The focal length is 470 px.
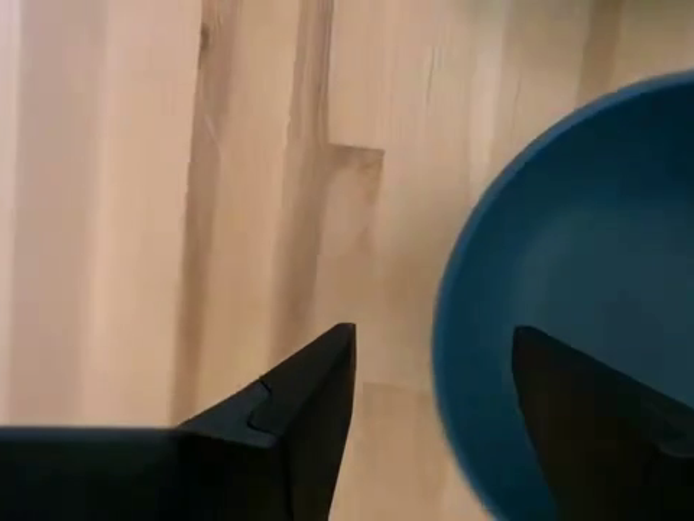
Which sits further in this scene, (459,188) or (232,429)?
(459,188)

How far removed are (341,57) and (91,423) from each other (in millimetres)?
214

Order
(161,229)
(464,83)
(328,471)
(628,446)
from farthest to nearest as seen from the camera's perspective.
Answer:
1. (161,229)
2. (464,83)
3. (328,471)
4. (628,446)

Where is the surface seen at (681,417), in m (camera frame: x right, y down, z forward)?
(0.045, 0.021, 0.059)

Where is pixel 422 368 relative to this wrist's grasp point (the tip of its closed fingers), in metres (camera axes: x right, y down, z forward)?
(0.014, 0.029, 0.100)

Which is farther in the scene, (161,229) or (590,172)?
(161,229)

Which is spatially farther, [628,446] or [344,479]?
[344,479]

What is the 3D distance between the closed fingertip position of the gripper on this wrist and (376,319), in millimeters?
103

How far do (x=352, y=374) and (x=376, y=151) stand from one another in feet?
0.426

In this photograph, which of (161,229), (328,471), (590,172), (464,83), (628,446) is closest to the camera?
(628,446)

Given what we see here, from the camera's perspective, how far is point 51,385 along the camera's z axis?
0.246 m

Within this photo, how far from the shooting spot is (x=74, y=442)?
1.44 inches

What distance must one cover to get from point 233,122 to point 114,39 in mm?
70

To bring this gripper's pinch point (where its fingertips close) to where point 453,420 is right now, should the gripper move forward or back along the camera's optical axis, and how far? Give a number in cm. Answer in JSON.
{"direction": "forward", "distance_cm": 5.0}

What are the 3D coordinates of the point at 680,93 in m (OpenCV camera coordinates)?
(0.101, -0.051, 0.132)

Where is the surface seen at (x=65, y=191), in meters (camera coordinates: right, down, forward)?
(-0.135, -0.033, 0.238)

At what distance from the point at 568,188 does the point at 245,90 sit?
147 millimetres

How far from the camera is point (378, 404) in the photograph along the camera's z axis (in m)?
0.213

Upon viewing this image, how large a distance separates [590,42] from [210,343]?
0.215 m

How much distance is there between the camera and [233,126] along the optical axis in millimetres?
219

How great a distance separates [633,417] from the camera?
2.35 inches

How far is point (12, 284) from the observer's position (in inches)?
9.73

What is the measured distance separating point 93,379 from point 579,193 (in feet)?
0.787

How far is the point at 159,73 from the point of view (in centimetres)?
22.5

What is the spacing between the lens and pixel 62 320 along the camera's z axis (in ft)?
0.796

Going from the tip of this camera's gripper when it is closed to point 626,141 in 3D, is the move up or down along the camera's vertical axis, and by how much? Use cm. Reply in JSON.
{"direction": "up", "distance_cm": 6.1}

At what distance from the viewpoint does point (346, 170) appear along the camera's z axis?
0.688 ft
